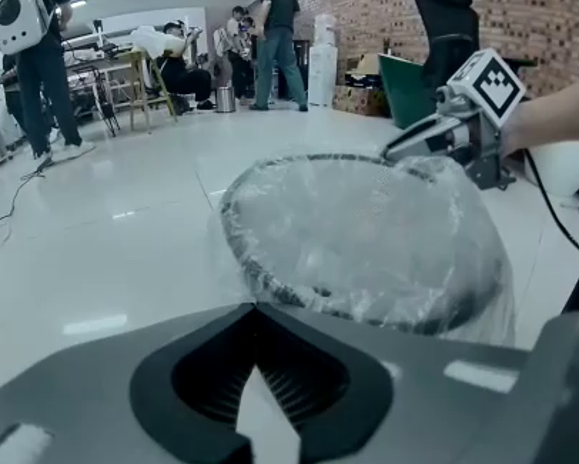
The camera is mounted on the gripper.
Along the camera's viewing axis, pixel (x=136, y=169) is 0.9 metres out.
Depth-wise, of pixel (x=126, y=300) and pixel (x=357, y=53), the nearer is pixel (x=126, y=300).
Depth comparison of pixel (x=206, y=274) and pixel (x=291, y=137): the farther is pixel (x=291, y=137).
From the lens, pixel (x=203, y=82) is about 2.1 metres away.
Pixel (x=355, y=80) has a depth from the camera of 2.1 metres.
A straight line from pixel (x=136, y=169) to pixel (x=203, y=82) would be 1.9 metres long.
